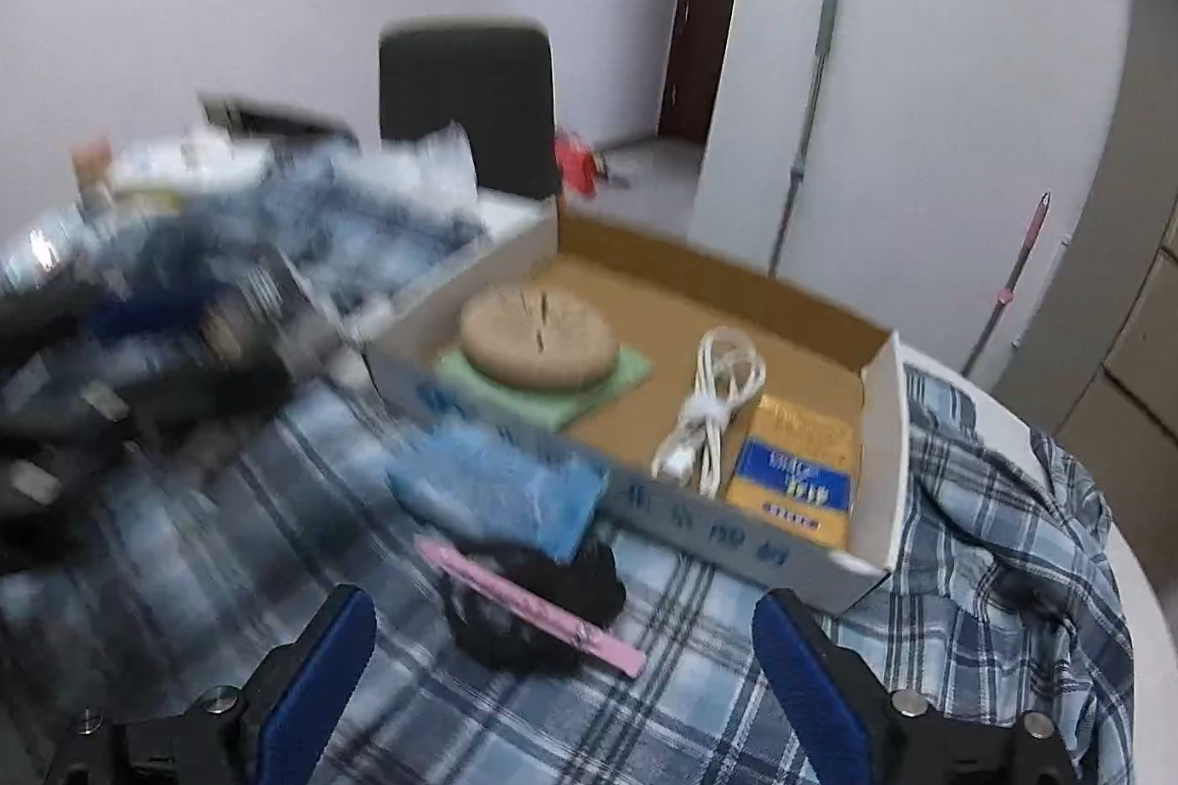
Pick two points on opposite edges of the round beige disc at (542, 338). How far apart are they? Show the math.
Real size ≈ 7.7 cm
Edge pixels: (461, 332), (617, 345)
Size in the image = √((617 - 461)² + (345 - 332)²) = 157 px
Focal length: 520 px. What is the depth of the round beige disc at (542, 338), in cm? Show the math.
Distance from the camera = focal length × real size / size in the image = 520 × 7.7 / 157 = 25.5 cm
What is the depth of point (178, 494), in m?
0.197
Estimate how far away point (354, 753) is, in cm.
13.8
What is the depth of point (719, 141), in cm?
111.8
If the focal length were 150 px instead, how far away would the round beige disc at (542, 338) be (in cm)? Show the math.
Distance from the camera = focal length × real size / size in the image = 150 × 7.7 / 157 = 7.4 cm
